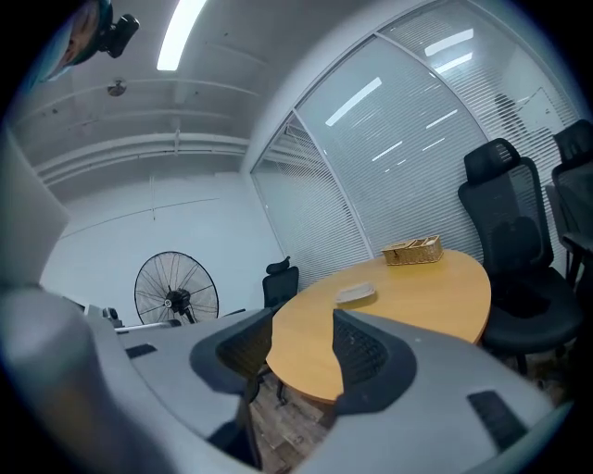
Compare the depth of the spot at pixel (304,264) and the spot at pixel (307,151); which is closer to the camera?
the spot at pixel (307,151)
Compare the depth of the spot at pixel (410,197) and the spot at pixel (277,226); which is closer to the camera?
the spot at pixel (410,197)
Compare the depth of the spot at pixel (254,182) and the spot at pixel (350,115); which is closer to the camera?
the spot at pixel (350,115)
Need depth of the spot at pixel (237,270) from the camera.
1.69 metres
